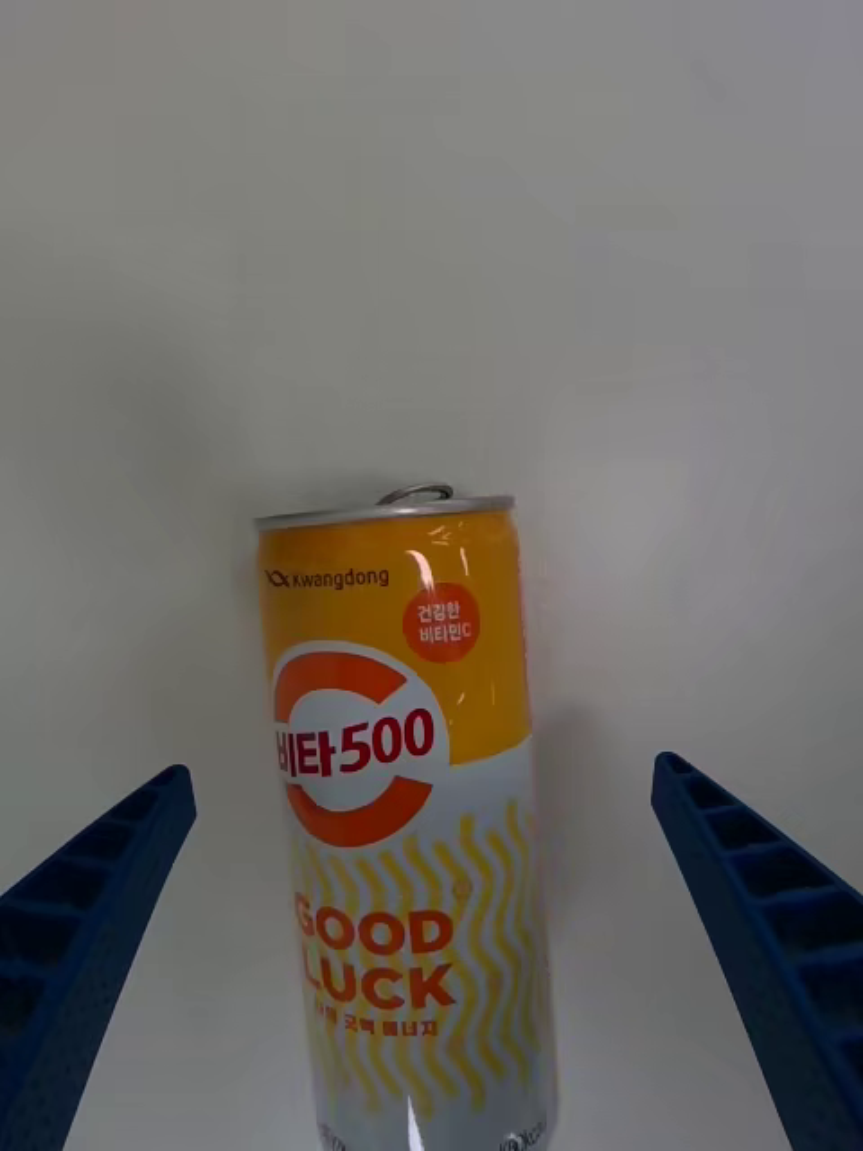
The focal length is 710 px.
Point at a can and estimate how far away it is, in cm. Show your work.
Pixel: (396, 673)
Endpoints: (291, 831), (532, 814)
Apparent span = √((532 − 291)² + (831 − 814)²) = 242 px
True span ≈ 4.5 cm
Distance from the camera = focal length × true span / apparent span = 710 × 4.5 / 242 = 13.2 cm
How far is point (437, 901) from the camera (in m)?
0.125
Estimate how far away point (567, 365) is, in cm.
16.2
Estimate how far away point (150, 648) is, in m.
0.174
